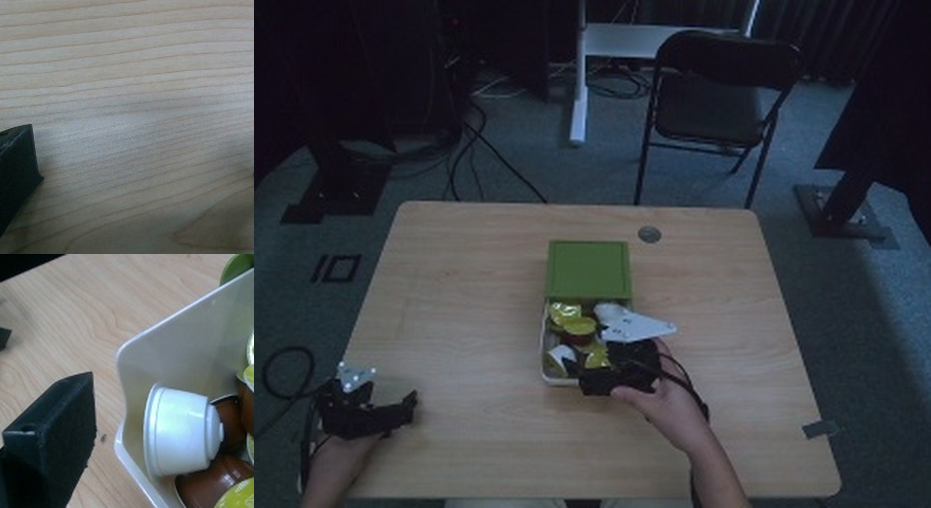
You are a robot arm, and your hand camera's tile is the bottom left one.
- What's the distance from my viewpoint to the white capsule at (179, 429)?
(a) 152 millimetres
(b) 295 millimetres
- a
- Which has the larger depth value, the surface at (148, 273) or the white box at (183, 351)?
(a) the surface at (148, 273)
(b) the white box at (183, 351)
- a
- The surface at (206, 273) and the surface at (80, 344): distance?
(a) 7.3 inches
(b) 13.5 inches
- a
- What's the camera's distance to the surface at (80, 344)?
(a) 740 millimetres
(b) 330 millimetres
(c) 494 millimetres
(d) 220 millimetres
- b
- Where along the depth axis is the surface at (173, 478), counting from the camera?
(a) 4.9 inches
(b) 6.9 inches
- b
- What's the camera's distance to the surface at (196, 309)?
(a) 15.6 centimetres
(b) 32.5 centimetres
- a
